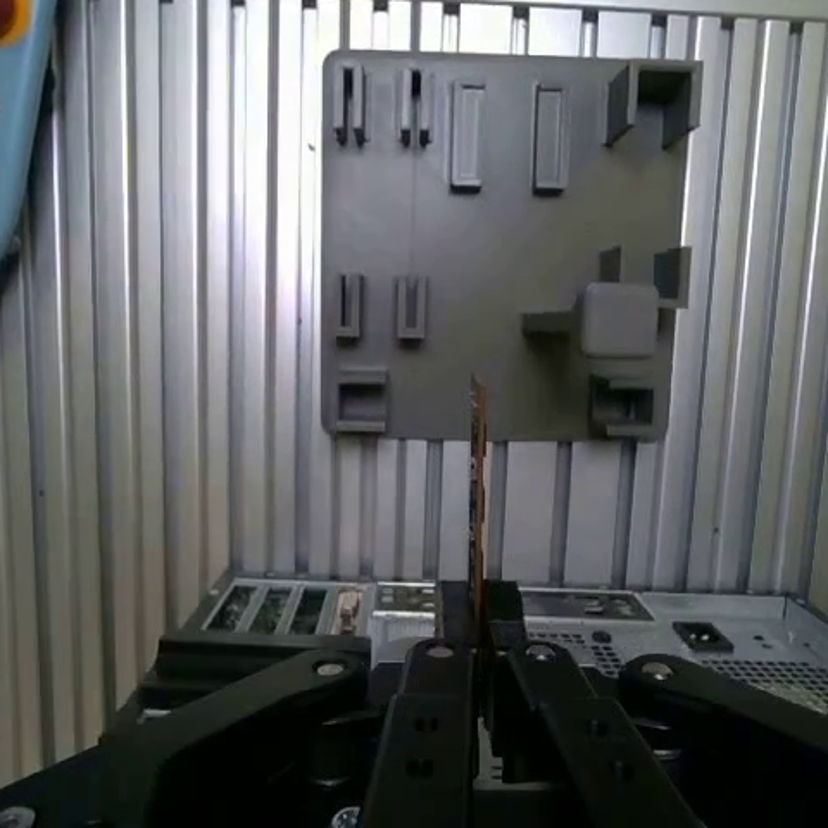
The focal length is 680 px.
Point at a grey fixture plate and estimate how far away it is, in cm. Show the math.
Pixel: (506, 190)
Edge pixels: (500, 439), (512, 58)
Size in pixels = √((512 - 500)² + (439 - 58)²) = 381 px
Physical size ≈ 21.3 cm
Distance = focal length · physical size / size in pixels = 680 · 21.3 / 381 = 38.0 cm
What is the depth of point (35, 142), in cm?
38.0
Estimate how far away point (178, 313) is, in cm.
39.5
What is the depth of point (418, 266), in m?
0.388
